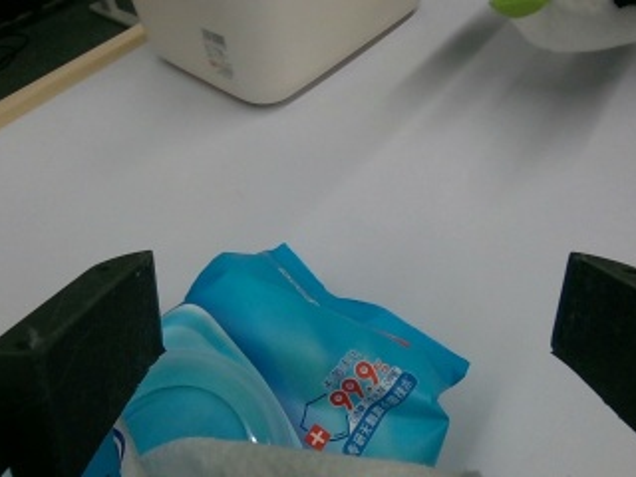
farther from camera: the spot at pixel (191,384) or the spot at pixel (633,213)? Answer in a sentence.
It's the spot at pixel (633,213).
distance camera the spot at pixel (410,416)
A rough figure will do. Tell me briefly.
Around 15cm.
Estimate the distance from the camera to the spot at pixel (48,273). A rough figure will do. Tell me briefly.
26cm from the camera.
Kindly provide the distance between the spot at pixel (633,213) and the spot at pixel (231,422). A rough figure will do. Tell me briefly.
Around 27cm.
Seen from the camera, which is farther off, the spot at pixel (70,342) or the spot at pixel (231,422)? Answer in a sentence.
The spot at pixel (231,422) is further.
